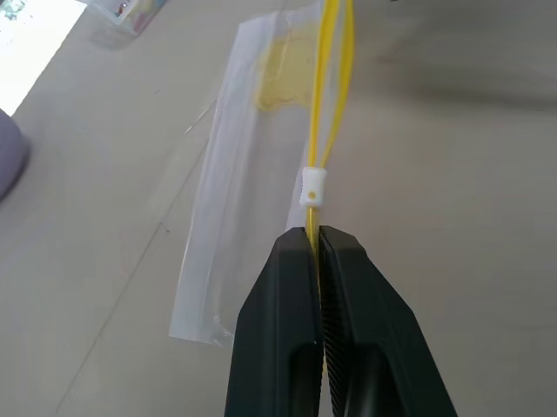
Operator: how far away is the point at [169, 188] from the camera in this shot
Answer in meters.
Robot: 0.212 m, roughly.
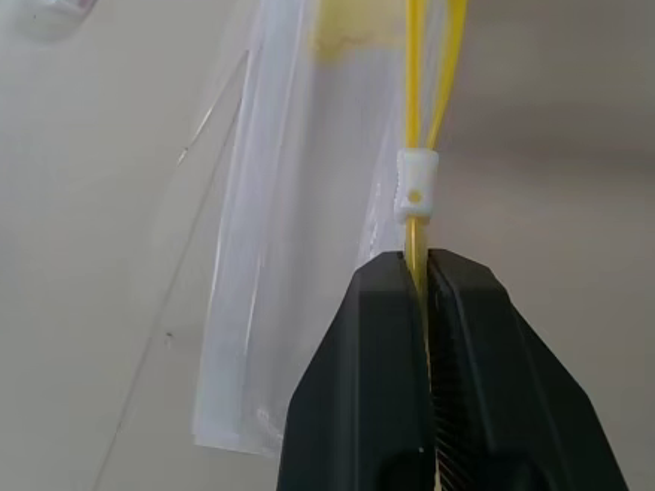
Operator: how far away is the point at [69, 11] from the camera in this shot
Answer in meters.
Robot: 0.363 m, roughly.
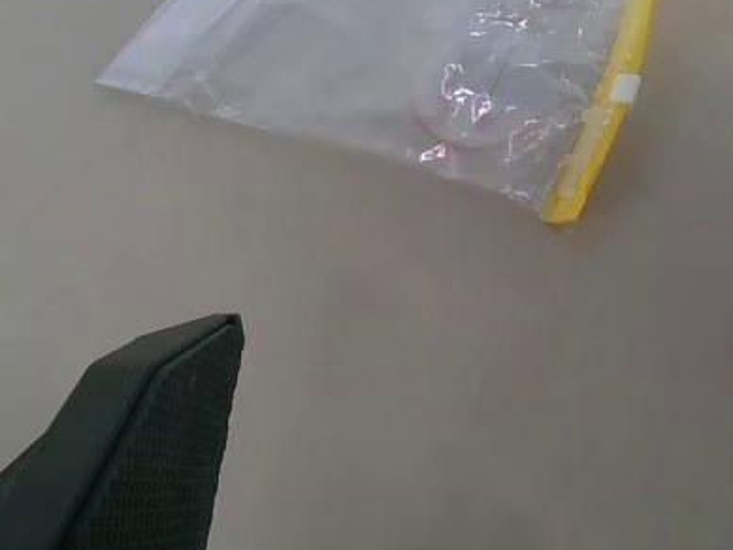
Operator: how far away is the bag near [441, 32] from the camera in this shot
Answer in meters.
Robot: 0.204 m, roughly.
